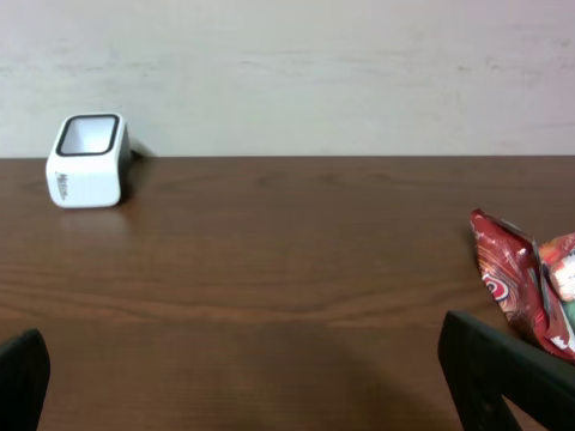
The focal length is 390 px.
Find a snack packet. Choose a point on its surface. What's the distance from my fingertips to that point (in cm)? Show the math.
Where the fingertips would meet: at (232, 356), depth ≈ 9.5 cm
Snack packet: at (515, 280), depth ≈ 33.0 cm
Ahead = object depth - fingertip depth = 33.0 - 9.5 = 23.5 cm
Right of the fingertips ≈ 24.2 cm
Down from the fingertips ≈ 2.3 cm
Straight-line distance = √(ahead² + right² + down²) = √(23.5² + 24.2² + 2.3²) = 33.8 cm
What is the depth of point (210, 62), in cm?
53.8
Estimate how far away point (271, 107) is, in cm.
56.8
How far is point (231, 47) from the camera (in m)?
0.53
